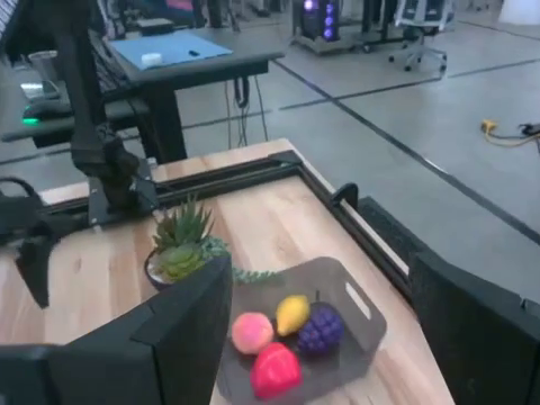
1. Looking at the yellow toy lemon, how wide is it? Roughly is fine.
Approximately 43 mm.
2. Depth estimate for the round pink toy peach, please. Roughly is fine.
Depth: 451 mm.
